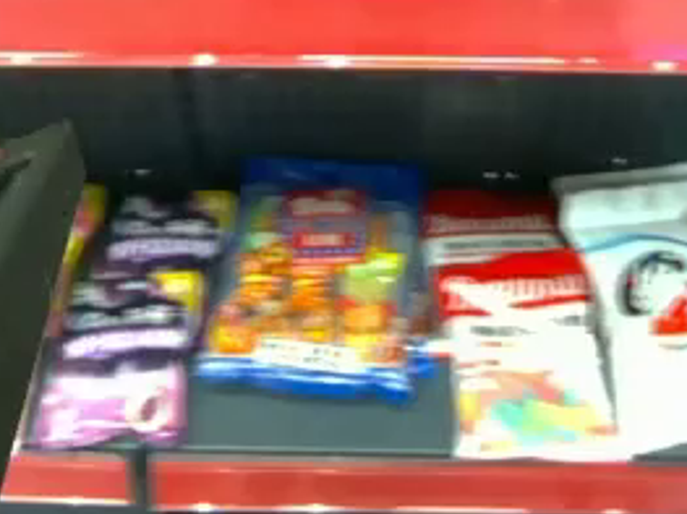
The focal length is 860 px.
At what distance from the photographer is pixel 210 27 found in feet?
1.120

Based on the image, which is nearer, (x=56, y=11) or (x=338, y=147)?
(x=56, y=11)

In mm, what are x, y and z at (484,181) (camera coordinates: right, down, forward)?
(137, -73, 824)

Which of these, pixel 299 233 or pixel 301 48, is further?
pixel 299 233

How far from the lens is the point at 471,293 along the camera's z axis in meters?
0.694

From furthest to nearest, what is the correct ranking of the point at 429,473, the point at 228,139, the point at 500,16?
the point at 228,139
the point at 429,473
the point at 500,16

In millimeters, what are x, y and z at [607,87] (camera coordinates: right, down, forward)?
(234, -150, 747)

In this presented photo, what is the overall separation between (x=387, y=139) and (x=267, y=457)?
308 millimetres

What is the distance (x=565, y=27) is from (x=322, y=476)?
1.375ft

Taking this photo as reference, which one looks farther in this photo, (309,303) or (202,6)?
(309,303)

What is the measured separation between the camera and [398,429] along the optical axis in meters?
0.659

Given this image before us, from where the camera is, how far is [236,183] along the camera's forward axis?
2.658ft

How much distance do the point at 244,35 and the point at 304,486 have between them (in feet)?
1.341

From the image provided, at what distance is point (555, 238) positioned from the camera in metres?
0.735

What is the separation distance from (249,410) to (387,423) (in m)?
0.106

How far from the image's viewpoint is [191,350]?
69.9cm

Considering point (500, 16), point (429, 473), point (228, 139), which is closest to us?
point (500, 16)

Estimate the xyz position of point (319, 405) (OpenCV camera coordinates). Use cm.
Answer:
(-1.7, 11.3, 66.9)

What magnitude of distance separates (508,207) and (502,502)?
261 millimetres

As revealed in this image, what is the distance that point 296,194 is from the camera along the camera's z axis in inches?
30.25

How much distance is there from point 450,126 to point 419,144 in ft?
0.114

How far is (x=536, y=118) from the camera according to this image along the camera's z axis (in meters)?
0.769

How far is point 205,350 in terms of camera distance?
0.683 m
